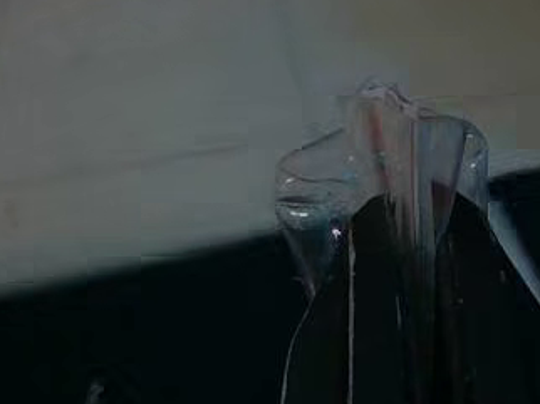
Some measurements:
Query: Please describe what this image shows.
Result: A dimly lit close-up shows clear, shiny plastic-like material at the tips of dark gripper-like shapes, in front of a pale grey and black background.
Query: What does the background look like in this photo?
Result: The background is a dim, plain greyish area above a very dark area, with a slanted edge between them.
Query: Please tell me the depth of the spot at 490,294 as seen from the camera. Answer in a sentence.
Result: The distance from the camera to the spot at 490,294 comes out to 7.8 cm.
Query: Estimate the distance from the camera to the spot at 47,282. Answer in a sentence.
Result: Seen from the camera, the spot at 47,282 lies at a depth of 99.4 cm.
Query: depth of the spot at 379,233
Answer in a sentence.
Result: The distance between the lens and the spot at 379,233 is 8.9 cm.
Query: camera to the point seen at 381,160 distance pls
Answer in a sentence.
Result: In this image, the depth of the point seen at 381,160 is roughly 10.4 cm.
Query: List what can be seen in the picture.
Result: clear shiny plastic-like material, dark gripper-like shapes, pale grey area, dark area
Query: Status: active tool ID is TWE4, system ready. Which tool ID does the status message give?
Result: The status message gives the tool ID as TWE4.
